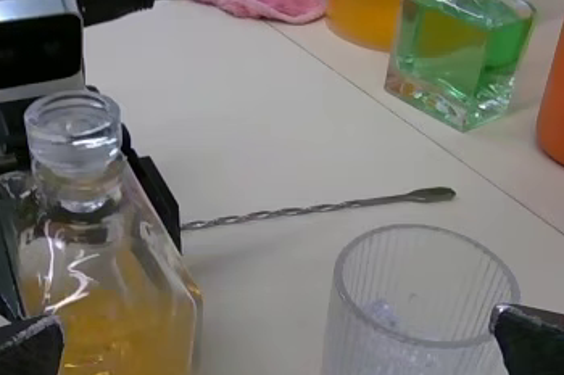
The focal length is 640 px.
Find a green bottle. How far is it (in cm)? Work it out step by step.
Location: (464, 31)
Opposite edges: (403, 8), (525, 45)
Span in pixels = √((525 - 403)² + (45 - 8)²) = 127 px
Actual span ≈ 9.5 cm
Depth = focal length · actual span / span in pixels = 640 · 9.5 / 127 = 47.9 cm
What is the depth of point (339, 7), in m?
0.616
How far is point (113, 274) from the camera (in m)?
0.196
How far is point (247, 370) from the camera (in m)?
0.321
